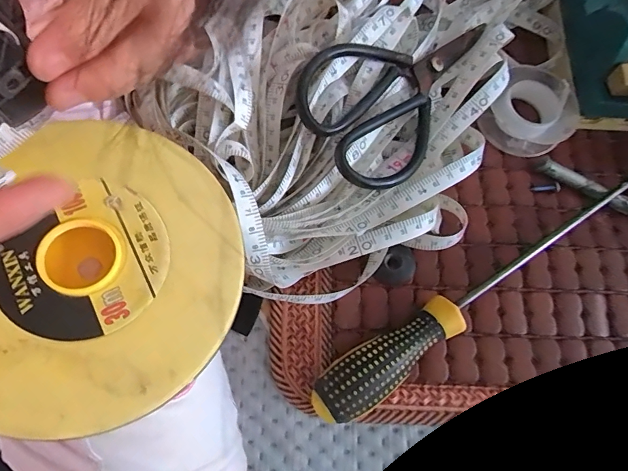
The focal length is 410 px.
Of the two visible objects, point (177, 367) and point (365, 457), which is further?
point (365, 457)

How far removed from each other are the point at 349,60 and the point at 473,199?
5.16 inches

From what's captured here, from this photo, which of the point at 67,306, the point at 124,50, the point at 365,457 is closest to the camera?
the point at 124,50

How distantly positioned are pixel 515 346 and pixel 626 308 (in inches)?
3.14

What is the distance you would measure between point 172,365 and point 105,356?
2.9cm

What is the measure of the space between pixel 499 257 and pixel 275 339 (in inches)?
6.23

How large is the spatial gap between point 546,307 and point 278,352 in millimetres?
174

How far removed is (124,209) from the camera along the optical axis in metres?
0.20

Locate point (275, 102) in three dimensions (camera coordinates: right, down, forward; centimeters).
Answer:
(-2.5, -8.5, 26.2)

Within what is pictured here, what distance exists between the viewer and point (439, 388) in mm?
259

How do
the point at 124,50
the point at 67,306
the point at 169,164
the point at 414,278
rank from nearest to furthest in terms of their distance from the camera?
the point at 124,50 → the point at 67,306 → the point at 169,164 → the point at 414,278

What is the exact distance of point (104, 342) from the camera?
172 mm

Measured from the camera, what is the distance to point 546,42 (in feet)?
1.15

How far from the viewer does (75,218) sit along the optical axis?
18.7 centimetres

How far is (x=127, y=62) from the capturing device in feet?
0.39

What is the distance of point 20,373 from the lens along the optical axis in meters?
0.16

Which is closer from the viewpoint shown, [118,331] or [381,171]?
[118,331]

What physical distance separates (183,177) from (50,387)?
0.369 ft

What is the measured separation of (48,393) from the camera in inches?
6.22

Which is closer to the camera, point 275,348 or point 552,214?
point 275,348

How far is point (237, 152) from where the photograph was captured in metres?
0.24

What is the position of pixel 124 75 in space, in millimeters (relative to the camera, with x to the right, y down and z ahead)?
(-58, -49, 120)

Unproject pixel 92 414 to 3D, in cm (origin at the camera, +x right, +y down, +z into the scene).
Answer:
(-9.0, 7.3, 16.0)
